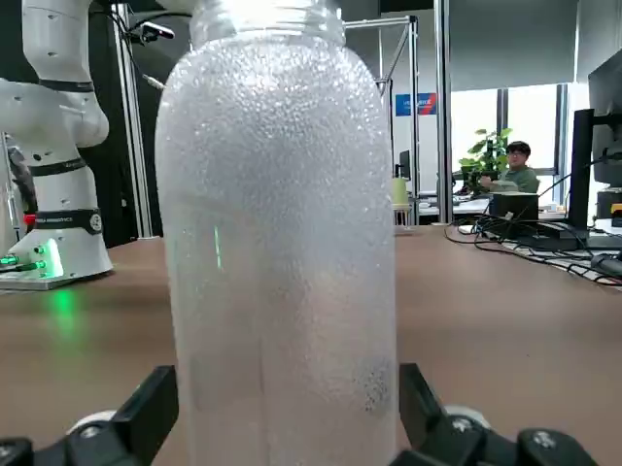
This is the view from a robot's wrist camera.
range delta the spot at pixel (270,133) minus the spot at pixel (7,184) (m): -1.456
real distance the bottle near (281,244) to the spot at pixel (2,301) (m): 0.781
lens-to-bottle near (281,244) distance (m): 0.118
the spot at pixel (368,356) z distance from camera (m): 0.135
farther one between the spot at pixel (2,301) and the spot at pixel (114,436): spot at pixel (2,301)
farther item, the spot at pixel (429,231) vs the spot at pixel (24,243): spot at pixel (429,231)
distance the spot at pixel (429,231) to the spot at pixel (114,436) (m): 1.244
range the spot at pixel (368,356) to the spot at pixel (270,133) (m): 0.084
